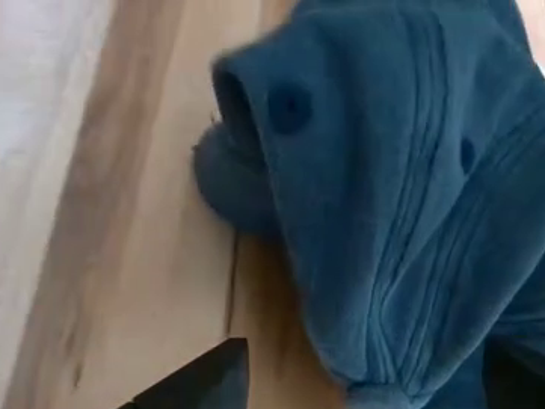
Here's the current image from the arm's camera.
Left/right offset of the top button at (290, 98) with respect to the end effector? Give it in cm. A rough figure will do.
left: 2 cm
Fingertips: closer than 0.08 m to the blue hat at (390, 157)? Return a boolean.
true
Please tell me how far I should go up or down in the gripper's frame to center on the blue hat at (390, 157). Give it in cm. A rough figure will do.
up: 4 cm
